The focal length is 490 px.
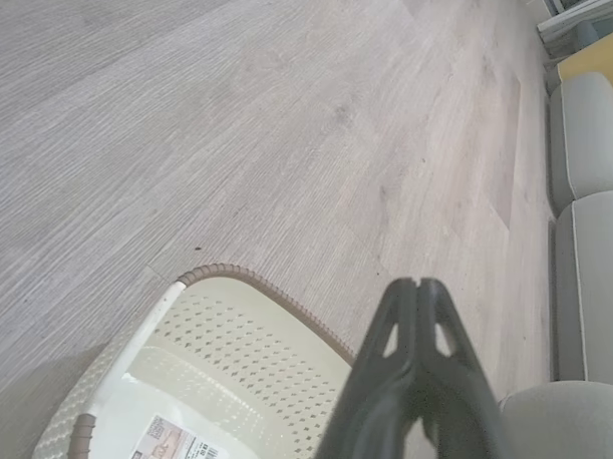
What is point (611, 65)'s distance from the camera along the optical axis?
8.669 feet

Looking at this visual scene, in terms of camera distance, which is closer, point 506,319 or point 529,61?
point 506,319

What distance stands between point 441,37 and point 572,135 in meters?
0.951

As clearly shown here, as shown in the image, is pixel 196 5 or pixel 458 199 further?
pixel 458 199

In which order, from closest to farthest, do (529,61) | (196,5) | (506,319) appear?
(196,5)
(506,319)
(529,61)

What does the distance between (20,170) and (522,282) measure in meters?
1.264

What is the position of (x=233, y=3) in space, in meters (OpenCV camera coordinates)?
(-0.121, -0.383, 0.883)

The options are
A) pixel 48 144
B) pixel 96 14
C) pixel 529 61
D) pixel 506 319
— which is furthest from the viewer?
pixel 529 61

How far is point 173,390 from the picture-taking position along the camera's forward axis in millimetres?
548

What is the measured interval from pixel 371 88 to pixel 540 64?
2458 mm

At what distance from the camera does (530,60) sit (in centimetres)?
279.0

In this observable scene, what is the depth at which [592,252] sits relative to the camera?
4.951ft

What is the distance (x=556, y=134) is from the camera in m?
2.294

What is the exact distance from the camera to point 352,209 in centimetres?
90.9

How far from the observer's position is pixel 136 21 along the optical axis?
0.723m

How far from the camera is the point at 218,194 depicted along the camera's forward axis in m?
0.709

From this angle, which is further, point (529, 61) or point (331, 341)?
point (529, 61)

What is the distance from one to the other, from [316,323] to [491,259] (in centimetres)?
91.1

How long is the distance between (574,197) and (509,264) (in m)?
0.718

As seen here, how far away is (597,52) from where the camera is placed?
2723 mm

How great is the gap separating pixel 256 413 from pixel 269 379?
0.184 ft

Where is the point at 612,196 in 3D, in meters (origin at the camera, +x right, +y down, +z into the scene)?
(1.145, -0.127, 1.664)

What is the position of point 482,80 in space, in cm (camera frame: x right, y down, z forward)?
(68.1, -59.6, 185.5)
